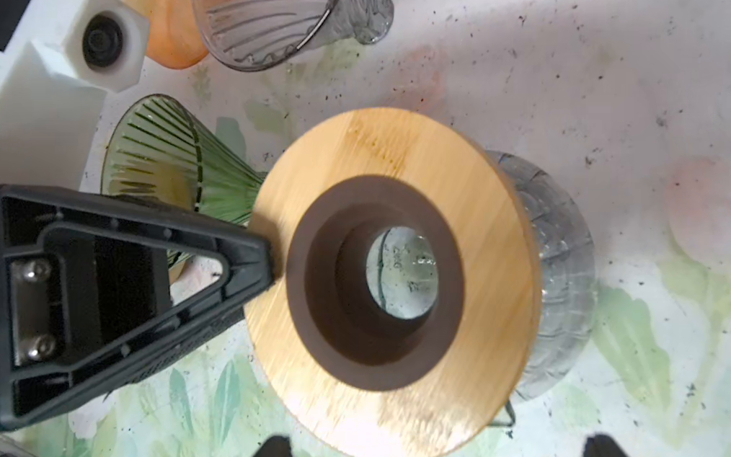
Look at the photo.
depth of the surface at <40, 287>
6.5 in
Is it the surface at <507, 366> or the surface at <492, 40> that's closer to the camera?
the surface at <507, 366>
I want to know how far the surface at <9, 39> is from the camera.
7.1 in
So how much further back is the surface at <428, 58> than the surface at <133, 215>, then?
4.1 in
